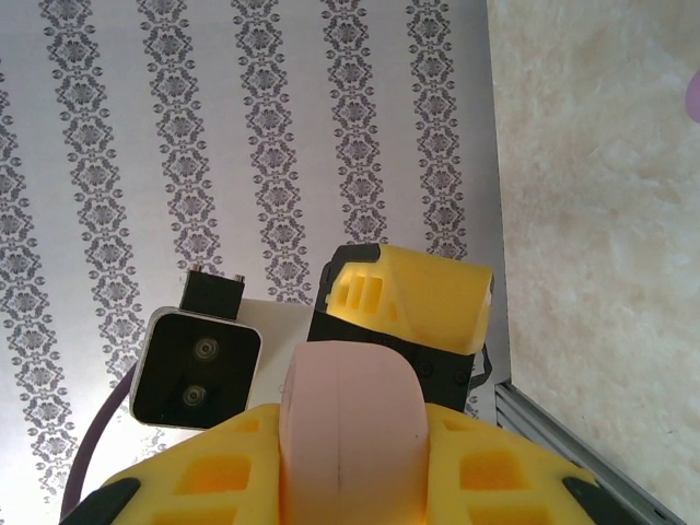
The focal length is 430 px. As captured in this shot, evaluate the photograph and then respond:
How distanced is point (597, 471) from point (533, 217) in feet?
1.816

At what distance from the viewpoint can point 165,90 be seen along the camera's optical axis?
0.652 m

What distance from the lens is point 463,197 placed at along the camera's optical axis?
0.721 metres

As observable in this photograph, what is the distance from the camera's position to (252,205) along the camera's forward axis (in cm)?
68.7

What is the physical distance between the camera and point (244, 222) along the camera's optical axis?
0.689m

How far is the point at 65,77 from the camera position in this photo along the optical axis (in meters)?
0.634

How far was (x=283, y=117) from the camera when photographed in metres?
0.677

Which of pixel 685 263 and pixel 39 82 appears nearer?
pixel 685 263

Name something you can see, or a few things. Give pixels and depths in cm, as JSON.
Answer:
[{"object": "case", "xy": [350, 427], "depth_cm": 7.5}]

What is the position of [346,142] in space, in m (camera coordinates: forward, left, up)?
(0.692, 0.007, 0.200)

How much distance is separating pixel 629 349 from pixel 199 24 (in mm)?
711

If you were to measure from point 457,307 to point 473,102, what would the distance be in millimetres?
667

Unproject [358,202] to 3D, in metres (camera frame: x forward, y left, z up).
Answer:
(0.705, -0.013, 0.105)

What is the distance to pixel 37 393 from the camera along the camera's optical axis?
684mm

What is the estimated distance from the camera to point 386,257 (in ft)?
0.418

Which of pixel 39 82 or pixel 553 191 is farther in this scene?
pixel 39 82

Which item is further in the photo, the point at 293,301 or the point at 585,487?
the point at 293,301

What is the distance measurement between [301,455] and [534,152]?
22.16 inches
